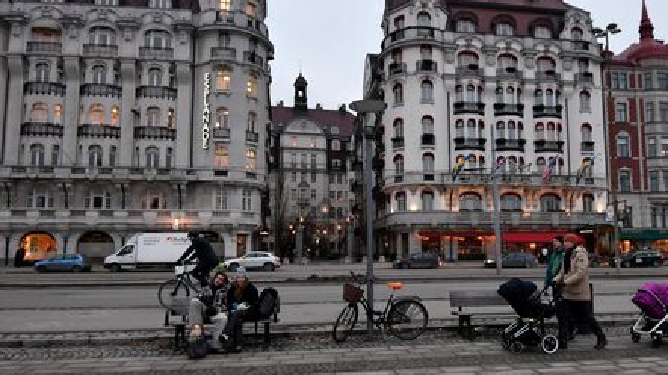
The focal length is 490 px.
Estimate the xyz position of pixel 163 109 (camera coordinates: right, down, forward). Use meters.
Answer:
(-16.46, -7.54, 49.69)

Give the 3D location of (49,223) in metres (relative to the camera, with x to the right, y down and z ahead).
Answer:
(-25.47, 3.27, 46.16)

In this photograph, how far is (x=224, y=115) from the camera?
4935 centimetres

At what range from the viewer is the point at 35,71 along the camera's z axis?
161 feet

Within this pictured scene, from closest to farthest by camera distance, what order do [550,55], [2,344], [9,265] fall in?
[2,344] → [9,265] → [550,55]

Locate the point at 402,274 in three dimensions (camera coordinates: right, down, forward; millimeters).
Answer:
(4548, 5709, 31717)

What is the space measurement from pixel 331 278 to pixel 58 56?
3932 centimetres

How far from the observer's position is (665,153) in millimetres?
53346

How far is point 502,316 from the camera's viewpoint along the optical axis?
11.0 meters

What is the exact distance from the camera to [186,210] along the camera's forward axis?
4721cm

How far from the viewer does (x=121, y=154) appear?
159 feet

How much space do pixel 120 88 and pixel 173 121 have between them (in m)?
5.76

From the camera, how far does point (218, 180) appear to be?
47.6 meters

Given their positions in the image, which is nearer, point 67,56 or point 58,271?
point 58,271

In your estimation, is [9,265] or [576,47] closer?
[9,265]

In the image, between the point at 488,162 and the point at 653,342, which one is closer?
the point at 653,342

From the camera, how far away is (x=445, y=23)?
2081 inches

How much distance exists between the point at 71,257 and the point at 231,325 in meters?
33.6

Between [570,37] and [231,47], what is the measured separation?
37201 millimetres

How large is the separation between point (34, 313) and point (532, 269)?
32.1 m

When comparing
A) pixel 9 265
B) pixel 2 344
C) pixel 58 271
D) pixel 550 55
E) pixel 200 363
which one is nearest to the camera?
pixel 200 363

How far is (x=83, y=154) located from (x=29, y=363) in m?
44.3

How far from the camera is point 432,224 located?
48406mm
